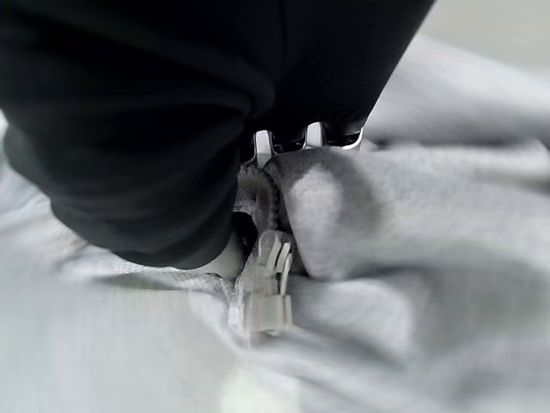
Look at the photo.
Input: I want to know how far the point at <272, 100> is from the camera. Use cm.
Output: 6.5
Input: Need depth of the point at <215, 354> from the camera. Use cm.
Output: 10.8
Input: what depth is the point at <180, 262> at
Use cm.
Output: 7.5
Input: Estimate how far from the lens the point at <180, 143> is. Use cm.
Output: 4.7
Input: what is distance of the point at <147, 250> to the camera
Use cm.
Output: 6.7
Input: Camera distance of the point at <208, 395> in cm?
Output: 10.2
Input: How far apart, point to point, are the point at <215, 354> and the point at <180, 143> in cm?
Output: 9.0
